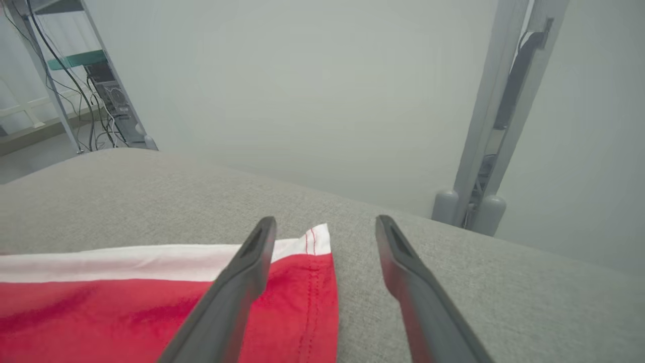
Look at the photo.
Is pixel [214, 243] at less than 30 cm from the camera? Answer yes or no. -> yes
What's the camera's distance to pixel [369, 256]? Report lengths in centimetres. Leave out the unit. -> 18.9
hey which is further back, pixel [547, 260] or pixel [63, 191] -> pixel [63, 191]
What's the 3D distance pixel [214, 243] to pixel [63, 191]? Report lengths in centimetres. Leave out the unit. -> 29.7
